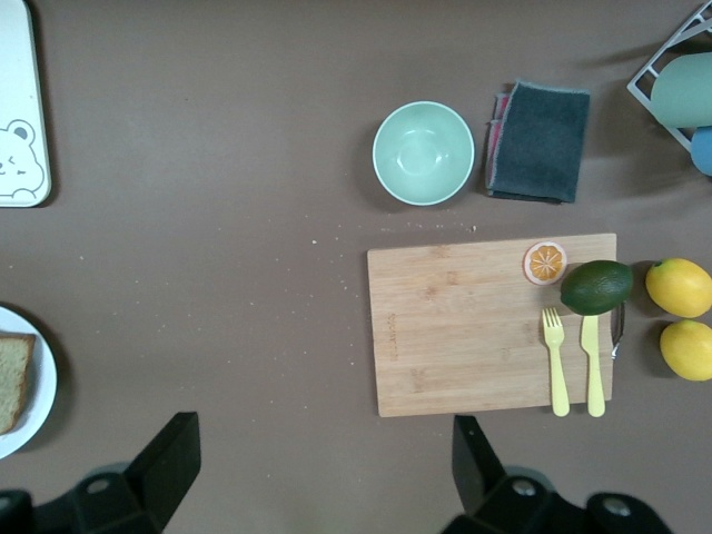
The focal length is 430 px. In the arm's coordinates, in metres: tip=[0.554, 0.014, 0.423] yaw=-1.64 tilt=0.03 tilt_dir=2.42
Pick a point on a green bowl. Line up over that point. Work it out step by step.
Green bowl: pixel (424, 152)
Going straight down, the gripper lands at: (354, 268)
Gap right in the picture ~ 0.091 m
Gap up in the picture ~ 0.150 m
Picture right, in the arm's axes = (cos(yaw), sin(yaw)) = (cos(-1.64), sin(-1.64)) = (-0.069, -0.998)
Picture up, in the arm's axes = (-sin(yaw), cos(yaw)) = (0.998, -0.069)
Move = gap right * picture right + gap up * picture up = 0.091 * (-0.069, -0.998) + 0.150 * (0.998, -0.069) = (0.143, -0.101) m
Target = tip + move = (0.554, 0.014) + (0.143, -0.101) = (0.697, -0.087) m
Length of the move = sqrt(0.143**2 + (-0.101)**2) = 0.175 m
Lined up before moving (within 0.02 m)? 0.175 >= 0.02, so no
